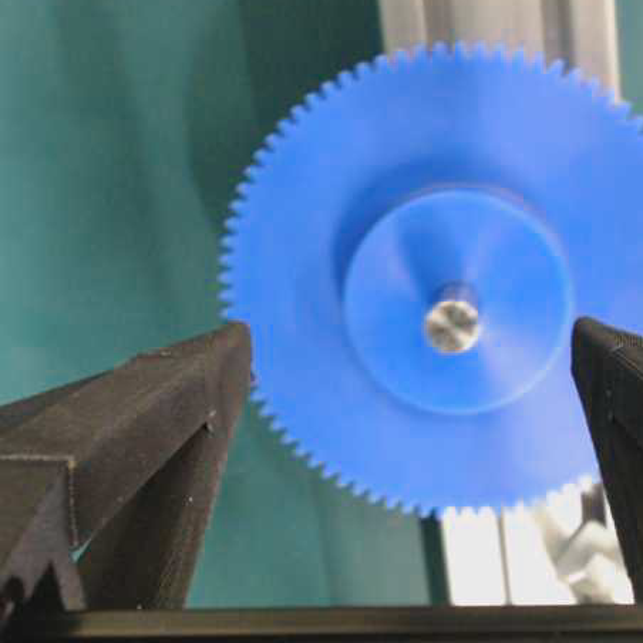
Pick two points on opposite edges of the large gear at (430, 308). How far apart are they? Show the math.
Actual size ≈ 12.2 cm
Edge pixels: (309, 462), (601, 92)
Size in the image = sqrt((601 - 309)^2 + (462 - 92)^2) = 471 px
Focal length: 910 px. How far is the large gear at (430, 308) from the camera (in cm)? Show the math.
Distance from the camera = focal length * actual size / size in the image = 910 * 12.2 / 471 = 23.6 cm
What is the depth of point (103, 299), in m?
0.29
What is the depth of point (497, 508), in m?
0.24
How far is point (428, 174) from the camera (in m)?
0.22
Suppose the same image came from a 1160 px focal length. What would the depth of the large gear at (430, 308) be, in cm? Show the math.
Distance from the camera = focal length * actual size / size in the image = 1160 * 12.2 / 471 = 30.0 cm
